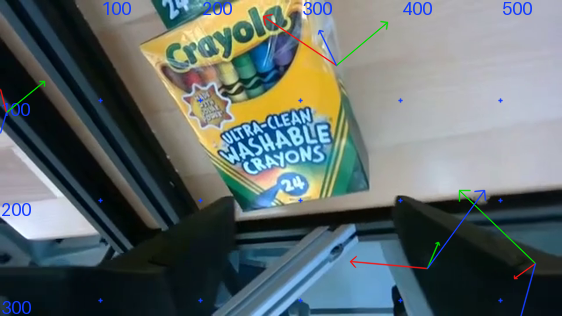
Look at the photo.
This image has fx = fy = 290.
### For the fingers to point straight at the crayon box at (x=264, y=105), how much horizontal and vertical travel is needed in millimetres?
18mm to the left and 36mm up

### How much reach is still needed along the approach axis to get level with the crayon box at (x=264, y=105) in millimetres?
28mm

